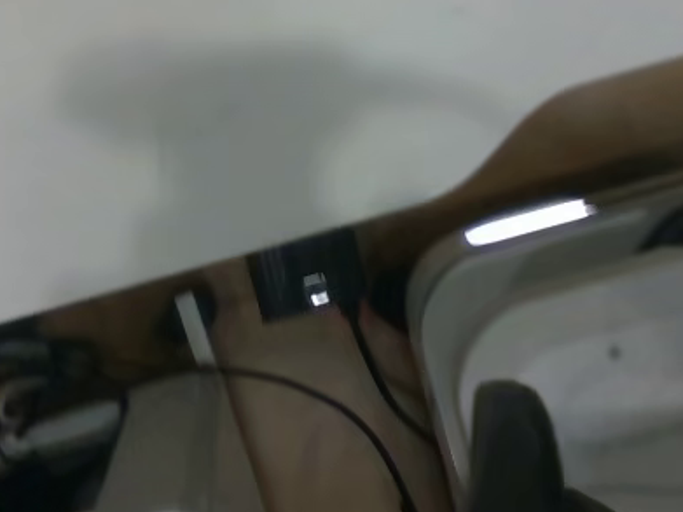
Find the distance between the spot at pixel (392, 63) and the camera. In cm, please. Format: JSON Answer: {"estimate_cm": 36.3}
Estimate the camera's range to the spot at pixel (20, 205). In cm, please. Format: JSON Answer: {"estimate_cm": 36.3}
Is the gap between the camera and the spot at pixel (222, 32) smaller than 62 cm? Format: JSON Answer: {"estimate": true}
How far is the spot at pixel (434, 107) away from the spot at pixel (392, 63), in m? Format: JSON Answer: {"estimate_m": 0.021}
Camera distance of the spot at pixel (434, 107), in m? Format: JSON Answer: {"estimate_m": 0.367}
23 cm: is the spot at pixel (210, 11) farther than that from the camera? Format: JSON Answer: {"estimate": true}
